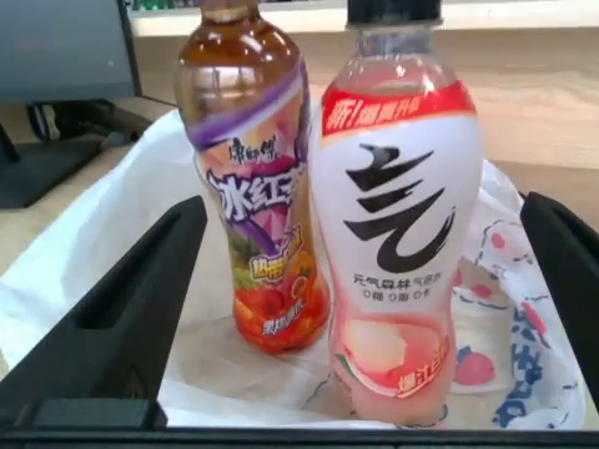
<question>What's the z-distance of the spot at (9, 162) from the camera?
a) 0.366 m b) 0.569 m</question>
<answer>b</answer>
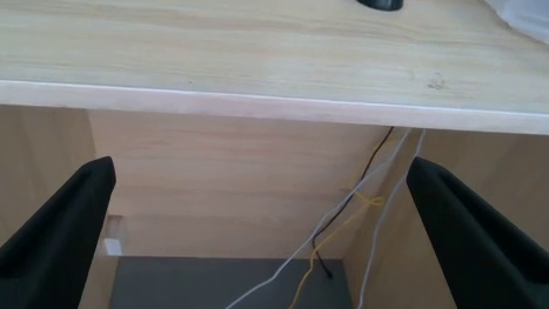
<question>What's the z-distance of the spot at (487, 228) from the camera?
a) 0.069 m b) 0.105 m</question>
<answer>b</answer>
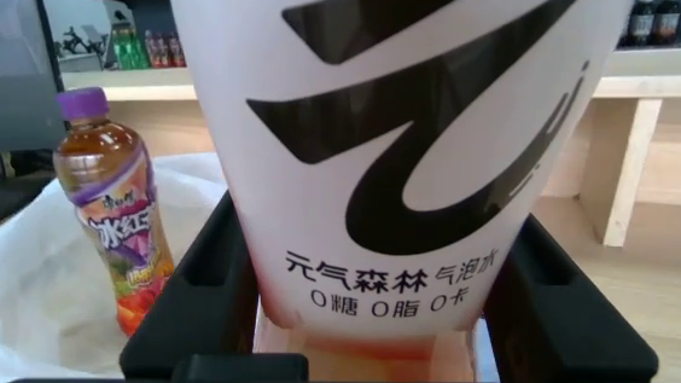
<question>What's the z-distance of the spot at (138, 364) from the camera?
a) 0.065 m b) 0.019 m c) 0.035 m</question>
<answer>a</answer>
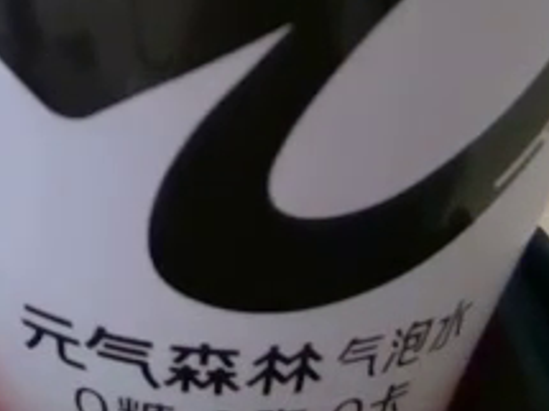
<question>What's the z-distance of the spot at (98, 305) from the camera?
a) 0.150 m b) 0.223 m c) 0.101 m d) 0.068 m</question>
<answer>d</answer>
